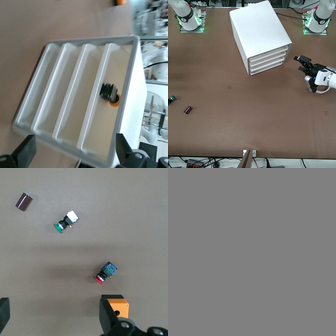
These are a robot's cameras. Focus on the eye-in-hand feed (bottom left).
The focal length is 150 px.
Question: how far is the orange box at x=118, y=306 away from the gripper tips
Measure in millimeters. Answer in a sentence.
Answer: The orange box at x=118, y=306 is 415 mm away.

